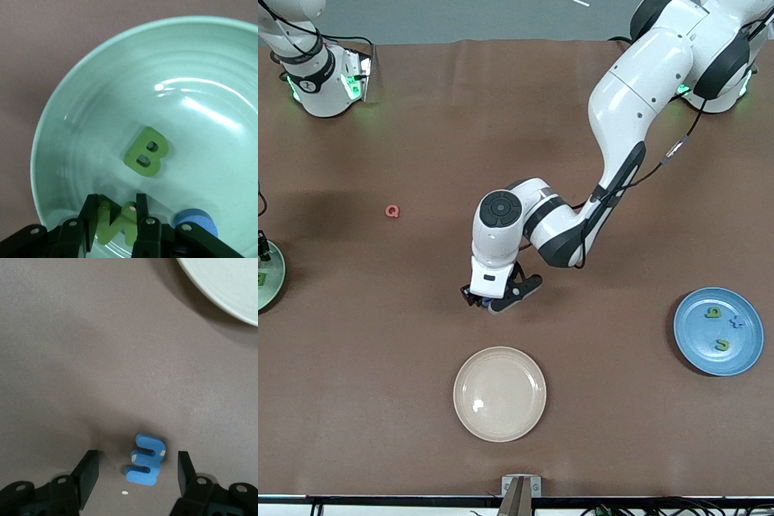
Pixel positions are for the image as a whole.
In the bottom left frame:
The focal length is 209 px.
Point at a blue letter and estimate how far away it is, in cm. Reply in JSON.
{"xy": [146, 459], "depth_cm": 15.5}
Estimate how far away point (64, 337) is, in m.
0.144
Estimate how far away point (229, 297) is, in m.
0.156
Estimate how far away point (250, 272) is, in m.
0.160
